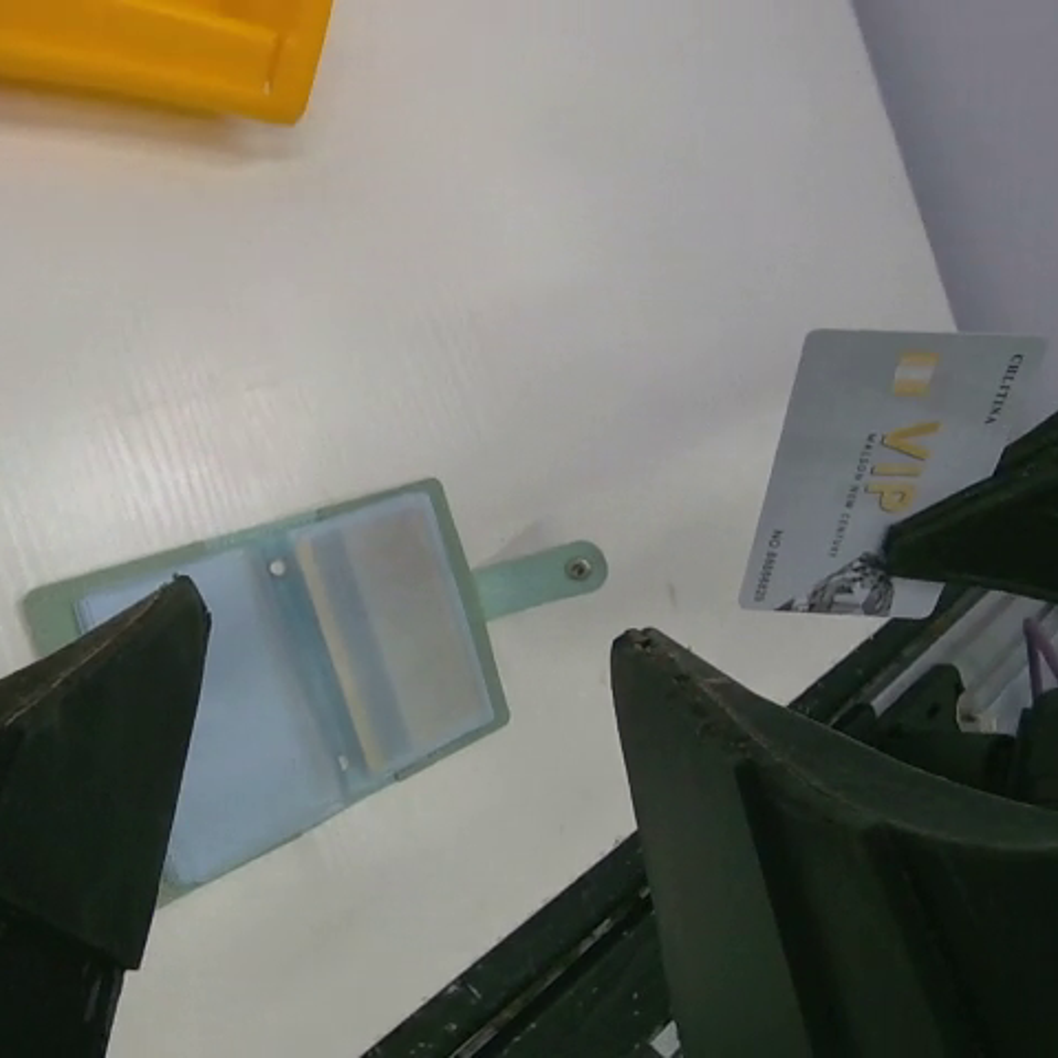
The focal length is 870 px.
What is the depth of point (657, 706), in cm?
11.9
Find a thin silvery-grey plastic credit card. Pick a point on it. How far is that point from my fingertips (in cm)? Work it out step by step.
Where the fingertips would meet: pixel (405, 648), depth ≈ 14.9 cm
Thin silvery-grey plastic credit card: pixel (889, 472), depth ≈ 21.6 cm
Forward = object depth − fingertip depth = 21.6 − 14.9 = 6.7 cm
Right of the fingertips ≈ 11.9 cm
Down from the fingertips ≈ -3.6 cm
Total distance = √(forward² + right² + down²) = √(6.7² + 11.9² + (-3.6)²) = 14.1 cm
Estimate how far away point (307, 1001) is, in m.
0.29
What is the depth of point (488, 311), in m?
0.38
